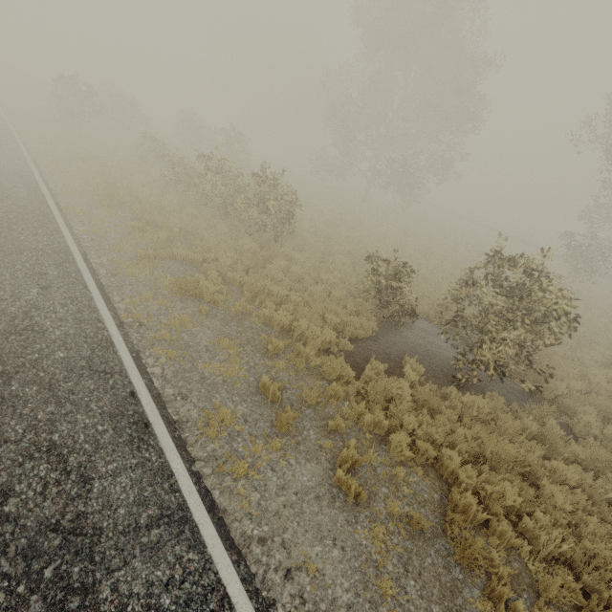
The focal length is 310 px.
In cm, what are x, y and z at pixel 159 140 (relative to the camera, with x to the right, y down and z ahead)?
(-881, -996, 1838)

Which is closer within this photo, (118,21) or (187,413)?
(187,413)

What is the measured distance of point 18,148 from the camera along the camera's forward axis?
14.9 meters

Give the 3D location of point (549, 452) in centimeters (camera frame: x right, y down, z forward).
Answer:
(553, 334, 696)

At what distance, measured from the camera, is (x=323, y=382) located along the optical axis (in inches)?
273

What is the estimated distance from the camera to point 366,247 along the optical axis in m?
16.8

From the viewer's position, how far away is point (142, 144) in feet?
59.6

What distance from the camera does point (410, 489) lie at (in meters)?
5.23

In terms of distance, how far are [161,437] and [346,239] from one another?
14324mm

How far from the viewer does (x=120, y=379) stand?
17.4 ft

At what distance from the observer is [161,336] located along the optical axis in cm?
661

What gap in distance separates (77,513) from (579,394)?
1227 cm

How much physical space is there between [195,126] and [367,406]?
30647 mm

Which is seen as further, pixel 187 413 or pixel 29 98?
pixel 29 98

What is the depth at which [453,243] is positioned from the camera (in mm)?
23672

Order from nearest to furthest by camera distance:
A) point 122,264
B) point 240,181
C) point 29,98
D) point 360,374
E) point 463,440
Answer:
1. point 463,440
2. point 360,374
3. point 122,264
4. point 240,181
5. point 29,98

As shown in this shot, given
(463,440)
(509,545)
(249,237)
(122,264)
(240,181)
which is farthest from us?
(240,181)

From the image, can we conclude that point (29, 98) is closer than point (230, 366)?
No

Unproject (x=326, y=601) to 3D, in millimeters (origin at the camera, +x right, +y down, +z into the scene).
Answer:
(245, 3521, 3641)

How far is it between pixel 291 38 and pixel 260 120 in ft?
37.2

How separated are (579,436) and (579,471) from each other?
250 centimetres

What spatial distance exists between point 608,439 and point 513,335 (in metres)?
3.78
